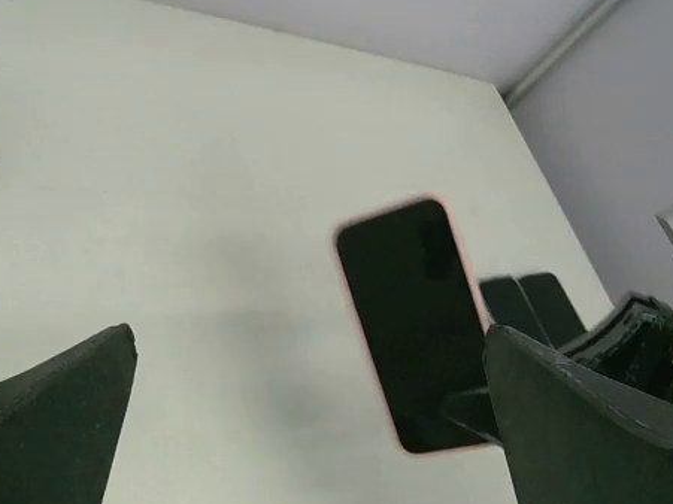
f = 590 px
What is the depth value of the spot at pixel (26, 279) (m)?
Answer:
Its depth is about 0.406 metres.
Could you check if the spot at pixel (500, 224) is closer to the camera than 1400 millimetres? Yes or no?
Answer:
Yes.
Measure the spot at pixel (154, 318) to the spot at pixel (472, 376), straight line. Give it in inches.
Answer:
9.5 inches
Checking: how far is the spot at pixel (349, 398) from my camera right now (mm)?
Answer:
About 493 millimetres from the camera.
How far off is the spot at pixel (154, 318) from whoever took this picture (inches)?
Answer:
17.4 inches.
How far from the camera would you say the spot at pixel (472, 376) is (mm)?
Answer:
Roughly 341 millimetres.
